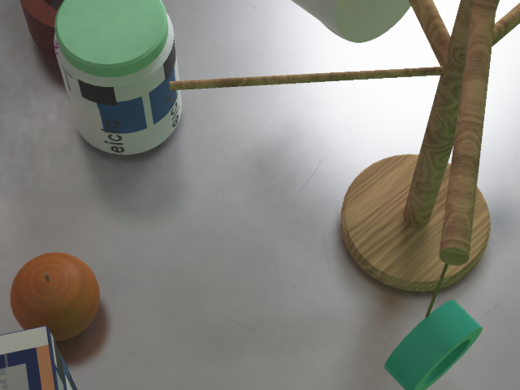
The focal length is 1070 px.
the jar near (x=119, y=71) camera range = 0.74 m
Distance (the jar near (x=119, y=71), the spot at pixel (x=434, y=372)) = 0.33 m
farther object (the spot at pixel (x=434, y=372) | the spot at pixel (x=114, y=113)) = the spot at pixel (x=114, y=113)
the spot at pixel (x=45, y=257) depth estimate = 0.74 m
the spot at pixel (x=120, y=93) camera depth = 0.76 m
